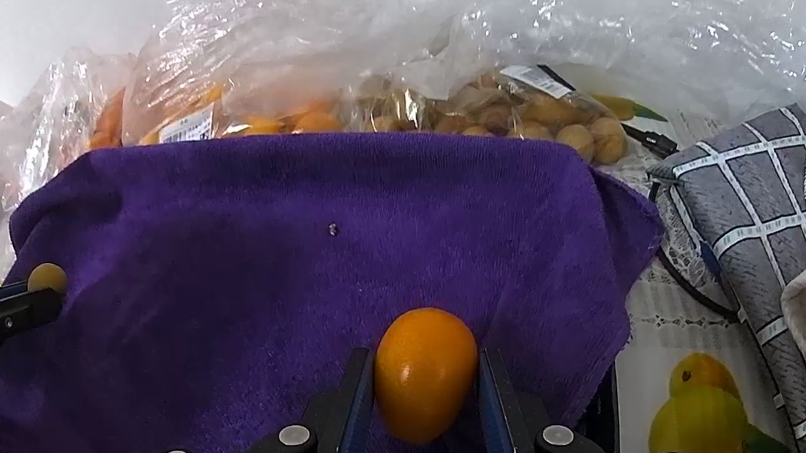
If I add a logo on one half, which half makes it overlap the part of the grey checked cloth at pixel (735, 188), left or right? right
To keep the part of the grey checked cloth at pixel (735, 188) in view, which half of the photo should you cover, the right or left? left
